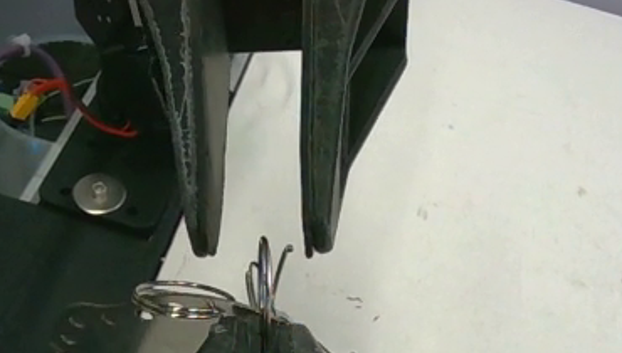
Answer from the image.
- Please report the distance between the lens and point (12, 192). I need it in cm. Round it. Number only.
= 41
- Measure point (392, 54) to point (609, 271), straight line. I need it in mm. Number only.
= 315
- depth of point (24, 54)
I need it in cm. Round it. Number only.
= 48
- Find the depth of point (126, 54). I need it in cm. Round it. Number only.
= 40
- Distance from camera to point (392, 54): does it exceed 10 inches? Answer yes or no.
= No.
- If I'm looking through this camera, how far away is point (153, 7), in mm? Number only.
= 156
